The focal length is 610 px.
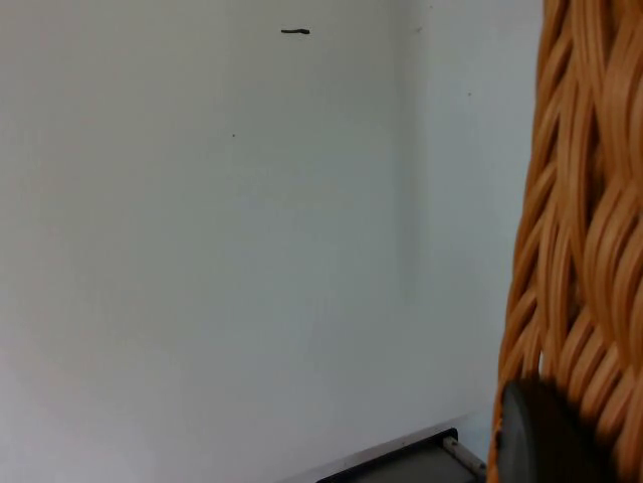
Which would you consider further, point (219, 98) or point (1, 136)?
point (219, 98)

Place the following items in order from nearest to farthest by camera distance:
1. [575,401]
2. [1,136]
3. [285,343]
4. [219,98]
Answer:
[575,401]
[1,136]
[219,98]
[285,343]

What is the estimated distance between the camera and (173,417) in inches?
12.49

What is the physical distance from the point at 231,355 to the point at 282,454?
70 millimetres

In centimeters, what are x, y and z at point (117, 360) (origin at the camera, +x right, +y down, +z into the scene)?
(-10.0, 5.2, 29.8)

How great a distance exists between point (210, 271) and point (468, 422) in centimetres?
20.5

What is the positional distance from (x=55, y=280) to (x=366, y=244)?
0.516ft

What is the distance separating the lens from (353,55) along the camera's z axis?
0.311 metres

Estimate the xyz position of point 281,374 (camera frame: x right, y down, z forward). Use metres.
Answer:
(-0.024, 0.067, 0.338)

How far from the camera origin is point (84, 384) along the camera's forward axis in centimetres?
29.5

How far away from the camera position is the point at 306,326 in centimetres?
33.7

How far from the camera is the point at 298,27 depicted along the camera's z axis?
0.296 metres

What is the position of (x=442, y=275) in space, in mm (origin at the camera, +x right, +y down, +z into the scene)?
(70, 13, 367)

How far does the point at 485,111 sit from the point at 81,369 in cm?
25.4

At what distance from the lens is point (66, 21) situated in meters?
0.256

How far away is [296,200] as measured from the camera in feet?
1.041

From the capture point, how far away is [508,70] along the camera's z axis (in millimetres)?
353

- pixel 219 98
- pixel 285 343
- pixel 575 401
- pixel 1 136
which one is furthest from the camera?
pixel 285 343

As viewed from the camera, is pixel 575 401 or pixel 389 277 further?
pixel 389 277

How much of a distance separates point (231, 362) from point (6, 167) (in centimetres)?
14.1

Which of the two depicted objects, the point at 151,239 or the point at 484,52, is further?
the point at 484,52

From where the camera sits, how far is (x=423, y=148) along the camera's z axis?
34.2cm

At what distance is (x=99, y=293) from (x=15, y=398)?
0.060 metres
